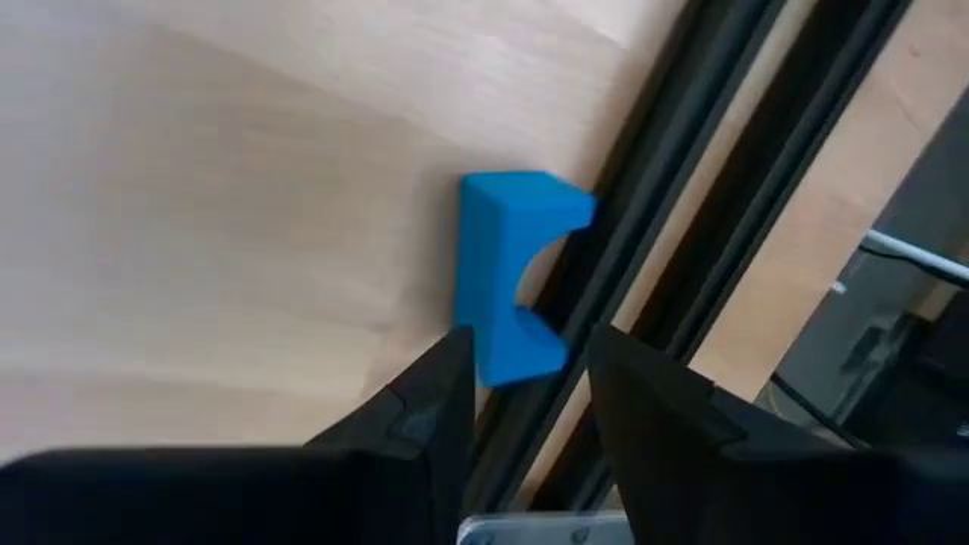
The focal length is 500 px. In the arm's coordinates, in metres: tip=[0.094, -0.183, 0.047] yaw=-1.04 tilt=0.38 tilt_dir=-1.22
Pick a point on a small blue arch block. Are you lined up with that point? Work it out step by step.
Small blue arch block: at (514, 273)
Going straight down, the gripper lands at: (442, 250)
Offset right in the image ≈ 0.014 m
Offset up in the image ≈ 0.001 m
Image right, in the arm's axes = (cos(yaw), sin(yaw)) = (cos(-1.04), sin(-1.04)) = (0.506, -0.862)
Image up, in the arm's axes = (-sin(yaw), cos(yaw)) = (0.862, 0.506)
Move = offset right × image right + offset up × image up = 0.014 × (0.506, -0.862) + 0.001 × (0.862, 0.506) = (0.008, -0.012) m
Goal = tip + move = (0.094, -0.183) + (0.008, -0.012) = (0.102, -0.195) m
Length of the move = √(0.008² + (-0.012)²) = 0.014 m
Lined up (within 0.02 m)? 0.014 < 0.02, so yes
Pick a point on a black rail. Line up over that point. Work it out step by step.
Black rail: at (638, 208)
Going straight down, the gripper lands at: (442, 250)
Offset right in the image ≈ 0.068 m
Offset up in the image ≈ 0.011 m
Image right, in the arm's axes = (cos(yaw), sin(yaw)) = (cos(-1.04), sin(-1.04)) = (0.506, -0.862)
Image up, in the arm's axes = (-sin(yaw), cos(yaw)) = (0.862, 0.506)
Move = offset right × image right + offset up × image up = 0.068 × (0.506, -0.862) + 0.011 × (0.862, 0.506) = (0.044, -0.053) m
Goal = tip + move = (0.094, -0.183) + (0.044, -0.053) = (0.138, -0.236) m
Length of the move = √(0.044² + (-0.053)²) = 0.069 m
Lined up before moving (within 0.02 m)? 0.069 ≥ 0.02, so no
